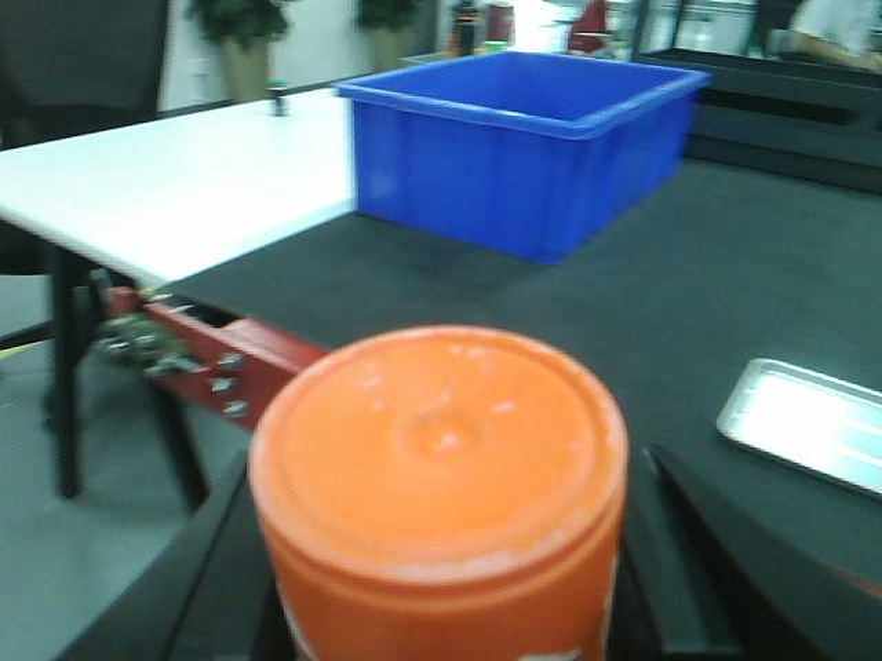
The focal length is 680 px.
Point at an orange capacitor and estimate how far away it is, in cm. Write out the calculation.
Position in the image: (441, 470)
Edges: (254, 493), (626, 493)
Apparent size = 626 - 254 = 372 px
Actual size ~ 4.2 cm
Depth = focal length * actual size / apparent size = 680 * 4.2 / 372 = 7.7 cm
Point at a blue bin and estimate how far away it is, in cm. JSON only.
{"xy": [517, 145], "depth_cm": 79.6}
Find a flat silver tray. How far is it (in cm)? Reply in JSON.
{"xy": [806, 428], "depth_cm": 56.6}
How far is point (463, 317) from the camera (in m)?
0.718
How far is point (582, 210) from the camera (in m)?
0.856
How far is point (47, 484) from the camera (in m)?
1.563
